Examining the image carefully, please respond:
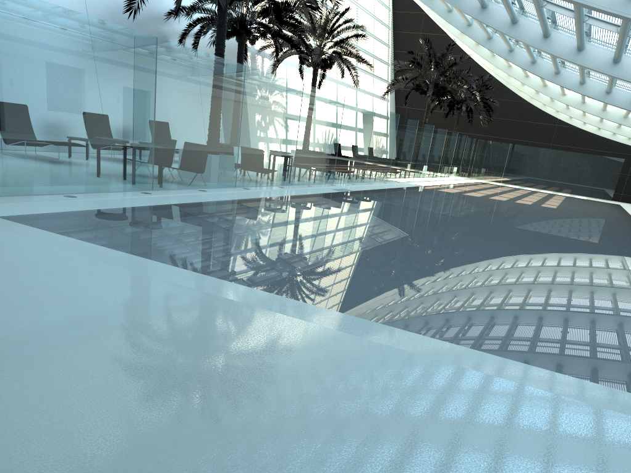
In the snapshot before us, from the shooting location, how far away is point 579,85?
20817 mm

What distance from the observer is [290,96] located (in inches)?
585

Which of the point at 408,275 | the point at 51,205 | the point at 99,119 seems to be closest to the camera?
the point at 408,275

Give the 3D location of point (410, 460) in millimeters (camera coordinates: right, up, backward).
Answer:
(472, -1096, -2516)

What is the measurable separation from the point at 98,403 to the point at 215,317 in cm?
157

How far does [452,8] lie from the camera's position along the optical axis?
74.0 ft

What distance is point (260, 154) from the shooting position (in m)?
14.0

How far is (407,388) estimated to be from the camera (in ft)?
11.0

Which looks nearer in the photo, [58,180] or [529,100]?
[58,180]

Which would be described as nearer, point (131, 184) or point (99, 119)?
point (99, 119)

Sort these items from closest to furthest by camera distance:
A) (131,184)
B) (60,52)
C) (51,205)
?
(51,205), (60,52), (131,184)

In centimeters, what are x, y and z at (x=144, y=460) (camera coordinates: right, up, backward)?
(-75, -98, -223)

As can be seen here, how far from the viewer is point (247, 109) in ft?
43.2

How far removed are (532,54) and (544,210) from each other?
535cm

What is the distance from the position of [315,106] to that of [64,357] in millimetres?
13857

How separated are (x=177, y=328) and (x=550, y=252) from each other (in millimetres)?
8583

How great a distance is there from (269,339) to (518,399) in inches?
69.3

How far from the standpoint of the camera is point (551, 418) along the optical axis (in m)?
3.19

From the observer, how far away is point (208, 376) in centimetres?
314

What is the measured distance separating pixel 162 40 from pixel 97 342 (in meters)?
8.20

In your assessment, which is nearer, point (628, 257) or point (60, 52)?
point (60, 52)

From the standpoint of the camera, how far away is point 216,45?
1369cm

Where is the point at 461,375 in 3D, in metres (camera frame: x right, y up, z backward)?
(1.03, -0.97, -3.68)
